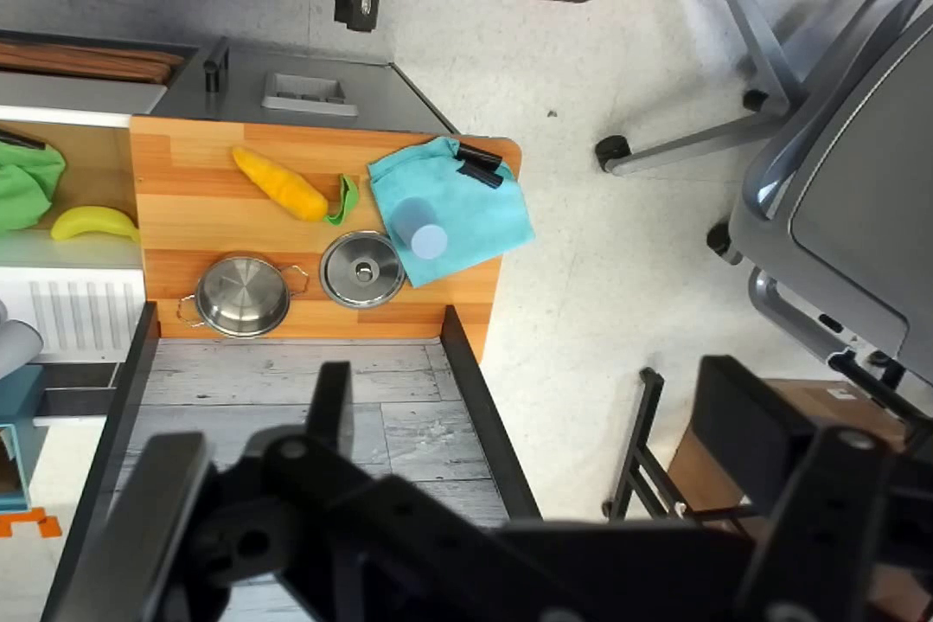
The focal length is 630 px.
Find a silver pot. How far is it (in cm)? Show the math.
Position in the image: (243, 296)
Edge pixels: (233, 336), (251, 256)
Size in pixels = sqrt((251 - 233)^2 + (336 - 256)^2) = 82 px
Real size ≈ 9.2 cm
Depth = focal length * real size / size in pixels = 630 * 9.2 / 82 = 70.7 cm
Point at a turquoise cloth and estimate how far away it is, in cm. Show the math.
Position in the image: (483, 217)
Edge pixels: (384, 228), (514, 177)
Size in pixels = sqrt((514 - 384)^2 + (228 - 177)^2) = 140 px
Real size ≈ 14.4 cm
Depth = focal length * real size / size in pixels = 630 * 14.4 / 140 = 64.8 cm
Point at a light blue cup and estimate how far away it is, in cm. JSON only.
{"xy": [419, 227], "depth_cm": 61.5}
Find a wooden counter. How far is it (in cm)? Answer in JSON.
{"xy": [194, 207], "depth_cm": 64.7}
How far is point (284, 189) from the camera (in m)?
0.624
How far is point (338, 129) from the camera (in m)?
0.630
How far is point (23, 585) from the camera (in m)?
1.621
